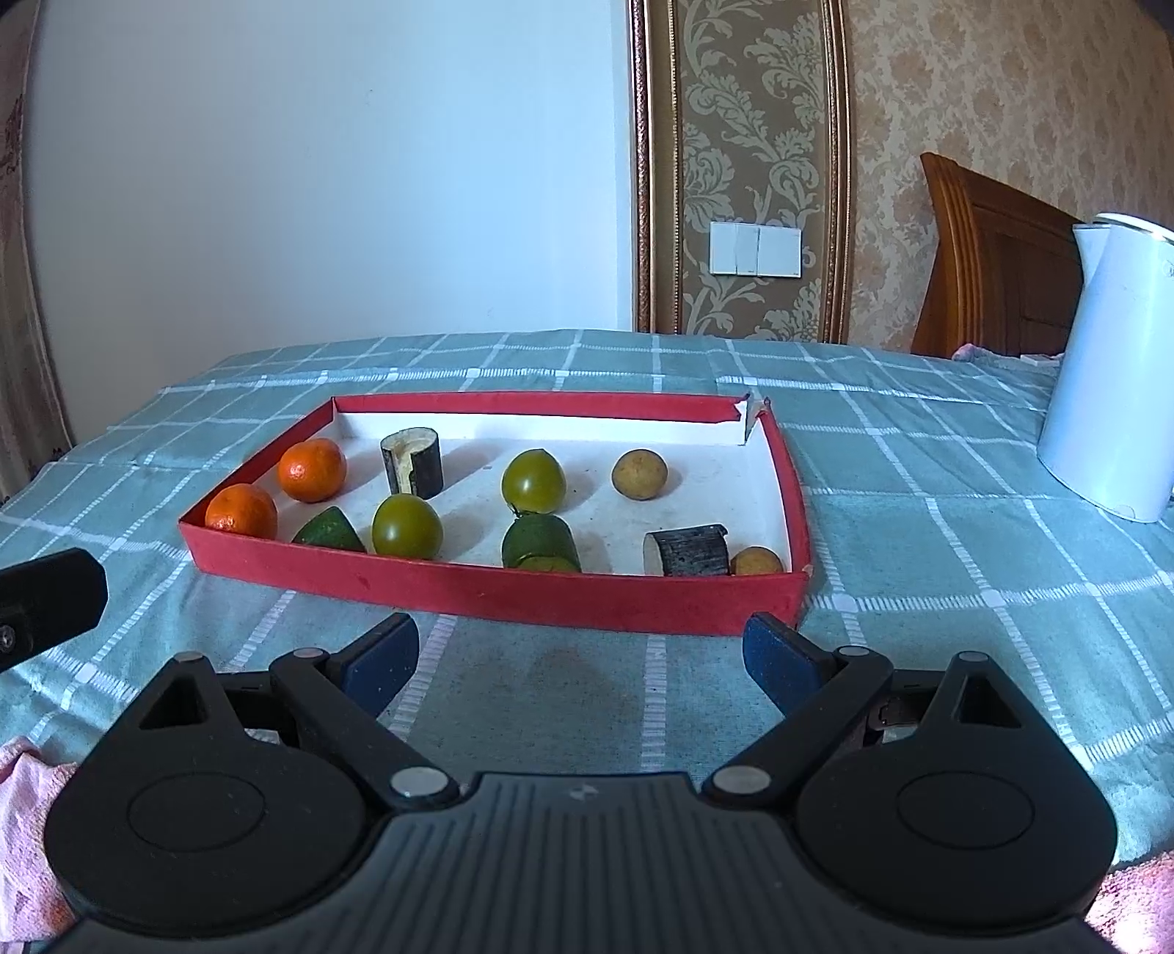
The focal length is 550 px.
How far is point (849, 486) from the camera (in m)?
0.32
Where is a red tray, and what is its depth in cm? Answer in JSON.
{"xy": [593, 601], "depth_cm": 20.9}
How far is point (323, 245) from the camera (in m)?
0.79
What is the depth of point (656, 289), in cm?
82.5
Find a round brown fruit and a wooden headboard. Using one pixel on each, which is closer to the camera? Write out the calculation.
Round brown fruit: pixel (642, 472), depth ≈ 29.6 cm
Wooden headboard: pixel (1004, 282), depth ≈ 83.9 cm
Depths: 29.6 < 83.9
Answer: round brown fruit
